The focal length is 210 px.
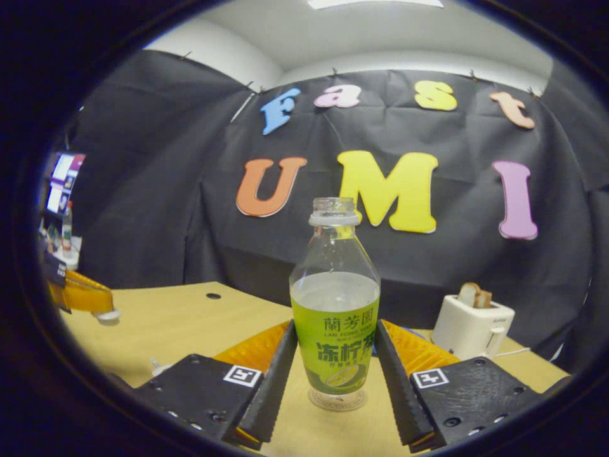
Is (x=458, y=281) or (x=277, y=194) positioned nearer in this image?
(x=458, y=281)

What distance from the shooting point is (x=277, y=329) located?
123 mm

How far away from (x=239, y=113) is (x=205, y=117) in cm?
30.0

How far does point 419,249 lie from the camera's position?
529 mm

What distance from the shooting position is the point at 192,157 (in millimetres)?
1072

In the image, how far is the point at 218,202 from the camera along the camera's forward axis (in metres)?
1.034

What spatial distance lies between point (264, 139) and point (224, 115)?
0.574 metres

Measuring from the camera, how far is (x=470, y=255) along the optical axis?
17.42 inches

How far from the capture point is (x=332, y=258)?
0.117 m

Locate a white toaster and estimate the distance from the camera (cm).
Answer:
(471, 324), 24.9 cm

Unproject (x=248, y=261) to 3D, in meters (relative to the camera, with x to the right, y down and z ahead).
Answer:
(-0.237, 0.155, 0.822)

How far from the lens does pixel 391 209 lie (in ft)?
1.978

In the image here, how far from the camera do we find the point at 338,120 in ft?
2.603

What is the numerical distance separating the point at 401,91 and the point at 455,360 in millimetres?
1113

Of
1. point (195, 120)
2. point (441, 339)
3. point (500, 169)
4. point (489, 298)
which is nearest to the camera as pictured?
point (489, 298)

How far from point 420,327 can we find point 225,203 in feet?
3.443

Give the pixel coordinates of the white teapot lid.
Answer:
(104, 315)

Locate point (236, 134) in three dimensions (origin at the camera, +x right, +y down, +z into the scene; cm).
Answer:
(-48.6, -70.4, 117.7)

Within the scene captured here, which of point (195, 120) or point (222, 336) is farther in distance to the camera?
point (195, 120)

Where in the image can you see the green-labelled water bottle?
(335, 317)
